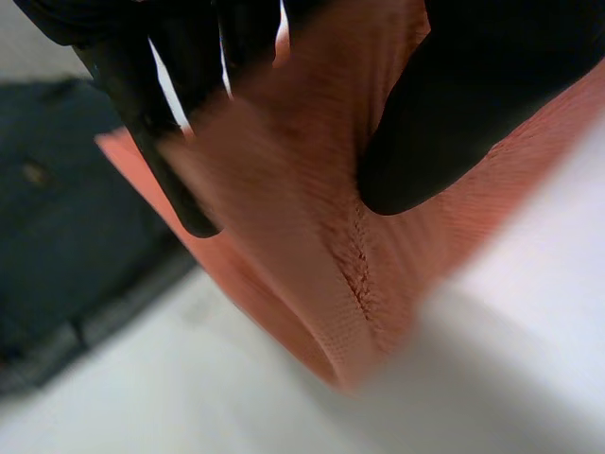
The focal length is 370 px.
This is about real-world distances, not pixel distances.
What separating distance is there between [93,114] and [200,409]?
243mm

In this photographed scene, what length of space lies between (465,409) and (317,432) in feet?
0.23

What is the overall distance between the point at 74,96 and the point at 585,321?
0.38 meters

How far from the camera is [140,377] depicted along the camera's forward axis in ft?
0.71

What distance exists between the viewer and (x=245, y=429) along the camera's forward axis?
18.6 cm

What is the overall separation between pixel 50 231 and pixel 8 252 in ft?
0.11

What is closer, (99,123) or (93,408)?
(93,408)

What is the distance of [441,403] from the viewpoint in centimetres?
16.7

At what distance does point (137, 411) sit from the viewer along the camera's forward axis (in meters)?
0.21

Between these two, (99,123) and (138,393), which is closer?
(138,393)

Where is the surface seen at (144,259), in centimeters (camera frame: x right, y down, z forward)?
(-11.2, 2.1, 25.9)

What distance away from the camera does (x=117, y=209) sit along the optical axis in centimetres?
27.6

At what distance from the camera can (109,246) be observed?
0.882 ft

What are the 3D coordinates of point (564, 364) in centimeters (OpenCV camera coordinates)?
(11.4, 5.9, 16.0)

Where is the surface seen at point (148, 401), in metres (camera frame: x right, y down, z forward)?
(-0.088, 0.097, 0.209)

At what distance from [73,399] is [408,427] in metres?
0.20

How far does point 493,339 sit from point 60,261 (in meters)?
0.29

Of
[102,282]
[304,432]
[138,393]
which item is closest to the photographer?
[304,432]

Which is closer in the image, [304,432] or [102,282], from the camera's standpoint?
[304,432]

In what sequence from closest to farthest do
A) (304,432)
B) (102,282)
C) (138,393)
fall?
(304,432)
(138,393)
(102,282)

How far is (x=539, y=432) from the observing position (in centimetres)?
15.2

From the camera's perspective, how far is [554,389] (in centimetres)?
15.9

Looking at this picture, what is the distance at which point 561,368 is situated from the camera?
0.525ft
